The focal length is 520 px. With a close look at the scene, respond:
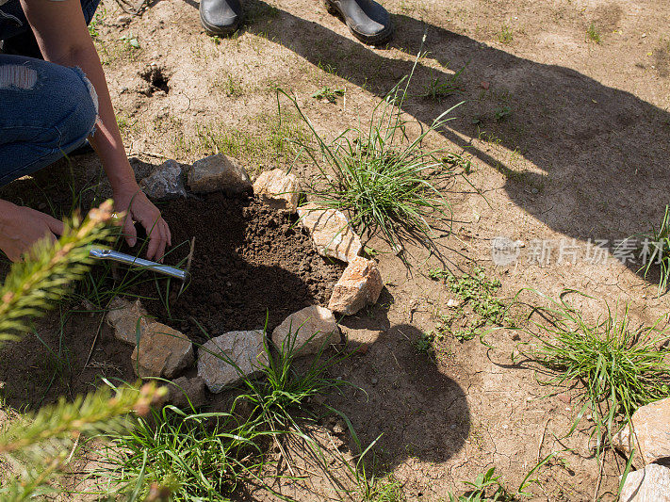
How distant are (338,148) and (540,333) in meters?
1.33

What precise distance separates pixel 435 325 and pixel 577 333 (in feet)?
2.03

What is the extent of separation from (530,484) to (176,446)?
1.32 meters

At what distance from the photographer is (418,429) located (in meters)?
2.04

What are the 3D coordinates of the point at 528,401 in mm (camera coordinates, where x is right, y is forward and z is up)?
(798, 2162, -624)

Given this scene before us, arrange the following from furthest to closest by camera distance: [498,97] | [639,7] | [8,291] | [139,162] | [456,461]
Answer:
[639,7] > [498,97] > [139,162] > [456,461] > [8,291]

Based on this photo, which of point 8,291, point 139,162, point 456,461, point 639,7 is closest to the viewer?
point 8,291

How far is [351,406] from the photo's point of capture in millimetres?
2076

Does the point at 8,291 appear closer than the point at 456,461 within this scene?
Yes

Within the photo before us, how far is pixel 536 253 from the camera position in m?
2.62

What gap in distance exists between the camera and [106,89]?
88.9 inches

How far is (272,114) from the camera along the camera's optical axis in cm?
306

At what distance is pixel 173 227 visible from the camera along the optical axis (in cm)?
240

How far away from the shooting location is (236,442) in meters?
1.85

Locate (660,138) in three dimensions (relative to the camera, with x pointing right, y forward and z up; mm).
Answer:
(1951, 3155, 674)

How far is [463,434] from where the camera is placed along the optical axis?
2.05 m

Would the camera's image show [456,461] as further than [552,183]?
No

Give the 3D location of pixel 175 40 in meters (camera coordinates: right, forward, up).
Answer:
(-1.08, 3.48, 1.43)

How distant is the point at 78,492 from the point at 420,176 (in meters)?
2.09

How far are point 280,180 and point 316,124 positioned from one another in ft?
1.96

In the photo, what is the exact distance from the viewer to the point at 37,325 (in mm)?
2179

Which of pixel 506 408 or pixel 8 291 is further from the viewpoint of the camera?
pixel 506 408

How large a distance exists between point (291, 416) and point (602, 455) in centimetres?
122
